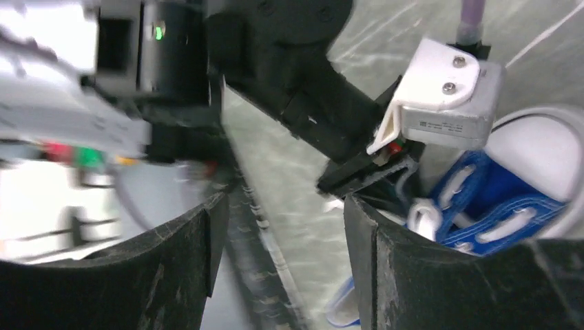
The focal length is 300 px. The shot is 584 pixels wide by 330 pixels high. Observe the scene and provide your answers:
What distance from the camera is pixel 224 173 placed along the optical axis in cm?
50.4

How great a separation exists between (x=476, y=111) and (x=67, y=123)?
1.330 feet

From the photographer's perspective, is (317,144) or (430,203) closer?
(317,144)

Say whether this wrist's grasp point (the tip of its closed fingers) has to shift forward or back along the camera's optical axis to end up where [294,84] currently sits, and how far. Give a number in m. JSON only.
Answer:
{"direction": "forward", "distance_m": 0.041}

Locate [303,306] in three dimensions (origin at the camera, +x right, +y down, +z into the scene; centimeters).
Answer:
(0.8, 18.5, 38.3)

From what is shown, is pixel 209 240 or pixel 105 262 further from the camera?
pixel 209 240

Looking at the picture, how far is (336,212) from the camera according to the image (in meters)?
0.363

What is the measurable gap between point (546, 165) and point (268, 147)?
32.1 centimetres

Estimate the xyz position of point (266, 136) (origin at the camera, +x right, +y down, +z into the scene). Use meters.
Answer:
(-0.046, -0.041, 0.448)

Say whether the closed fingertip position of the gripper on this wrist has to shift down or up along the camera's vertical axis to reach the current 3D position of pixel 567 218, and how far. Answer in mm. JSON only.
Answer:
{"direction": "down", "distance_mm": 22}

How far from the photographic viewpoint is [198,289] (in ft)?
0.345

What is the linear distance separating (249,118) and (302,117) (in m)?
0.282

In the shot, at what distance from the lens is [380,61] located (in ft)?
1.120

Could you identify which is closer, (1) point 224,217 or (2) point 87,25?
(1) point 224,217

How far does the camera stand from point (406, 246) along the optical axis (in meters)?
0.078

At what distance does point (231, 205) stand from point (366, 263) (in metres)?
0.409

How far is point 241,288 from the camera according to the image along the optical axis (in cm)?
45.6

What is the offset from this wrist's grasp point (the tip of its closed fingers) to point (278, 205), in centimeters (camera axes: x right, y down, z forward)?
(-2.1, 4.0, 27.4)

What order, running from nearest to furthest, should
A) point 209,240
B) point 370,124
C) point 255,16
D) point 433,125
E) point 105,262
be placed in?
point 105,262 < point 209,240 < point 255,16 < point 433,125 < point 370,124

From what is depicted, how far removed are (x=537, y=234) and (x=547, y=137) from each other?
0.074m

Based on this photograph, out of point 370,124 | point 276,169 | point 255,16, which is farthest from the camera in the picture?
point 276,169

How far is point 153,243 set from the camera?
0.084 meters

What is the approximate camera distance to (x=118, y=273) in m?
0.058

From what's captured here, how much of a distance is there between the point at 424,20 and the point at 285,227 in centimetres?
30.0

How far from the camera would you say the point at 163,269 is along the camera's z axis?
0.078 meters

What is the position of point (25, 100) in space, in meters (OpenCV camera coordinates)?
(-0.280, -0.065, 0.304)

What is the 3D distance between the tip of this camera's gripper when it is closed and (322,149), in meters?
0.083
